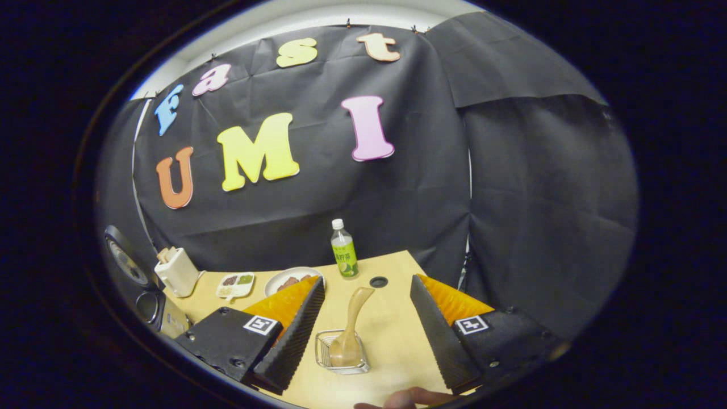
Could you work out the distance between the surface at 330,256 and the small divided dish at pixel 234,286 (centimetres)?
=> distance from the surface at 330,256 to the small divided dish at pixel 234,286 is roughly 43.2 cm
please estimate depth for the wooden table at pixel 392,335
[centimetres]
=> Looking through the camera, the wooden table at pixel 392,335 is about 29.4 cm away.
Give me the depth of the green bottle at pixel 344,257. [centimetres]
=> The camera sees the green bottle at pixel 344,257 at a depth of 49.7 cm.
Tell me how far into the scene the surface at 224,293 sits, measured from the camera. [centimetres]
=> From the viewpoint of this photo, the surface at 224,293 is 42.6 cm away.
